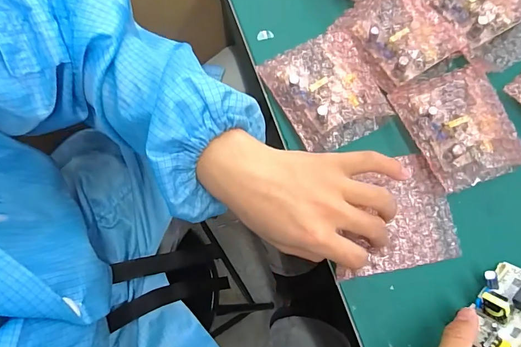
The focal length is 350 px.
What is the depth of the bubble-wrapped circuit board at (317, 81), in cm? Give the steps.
Edges: (299, 44), (355, 140)
True size ≈ 10.6 cm
Size in pixels = sqrt((355 - 299)^2 + (140 - 44)^2) = 111 px
Depth = focal length * true size / size in pixels = 350 * 10.6 / 111 = 33.4 cm
